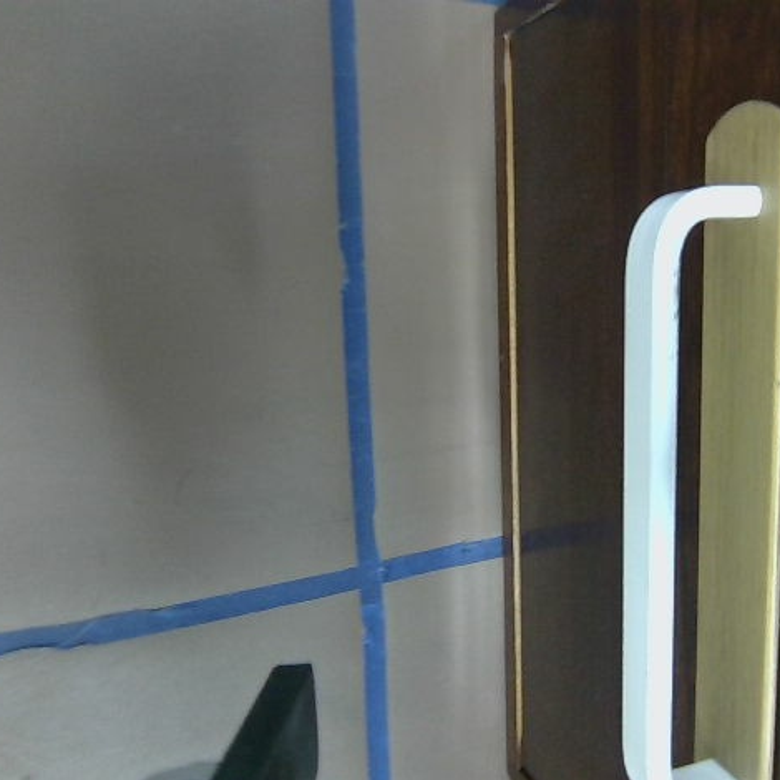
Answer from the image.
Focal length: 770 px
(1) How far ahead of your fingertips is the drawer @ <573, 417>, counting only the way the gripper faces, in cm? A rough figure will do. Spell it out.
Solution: fourteen centimetres
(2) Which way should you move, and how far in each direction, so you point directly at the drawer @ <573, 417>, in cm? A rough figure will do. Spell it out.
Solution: right by two centimetres, up by four centimetres
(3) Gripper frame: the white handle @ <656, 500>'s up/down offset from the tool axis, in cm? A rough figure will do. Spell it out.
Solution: up by three centimetres
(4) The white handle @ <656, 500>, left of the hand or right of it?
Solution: right
